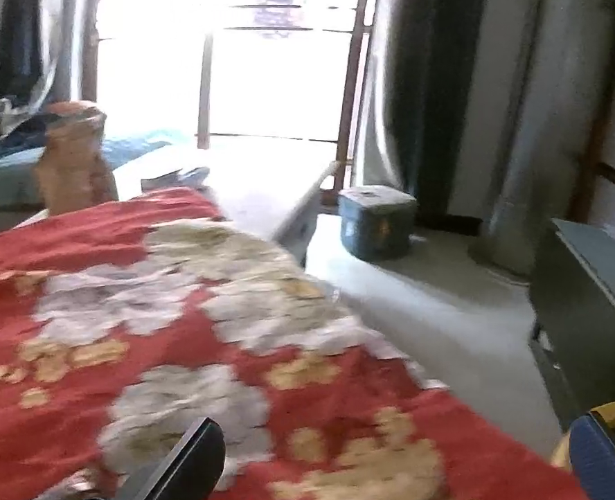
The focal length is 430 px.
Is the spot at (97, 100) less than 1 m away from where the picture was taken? No
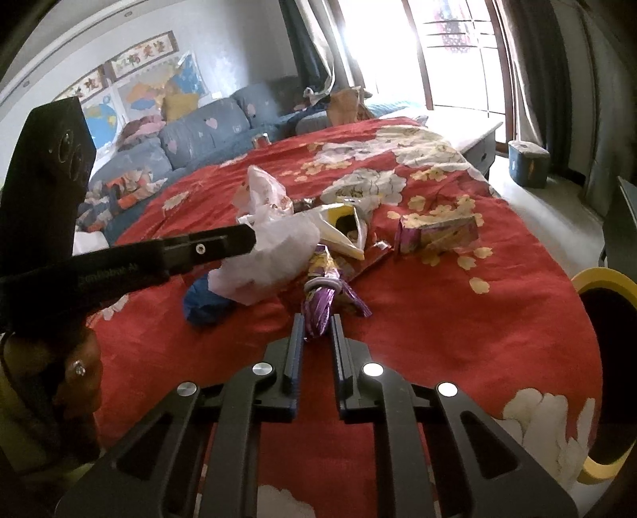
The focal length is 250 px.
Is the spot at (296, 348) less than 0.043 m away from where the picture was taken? No
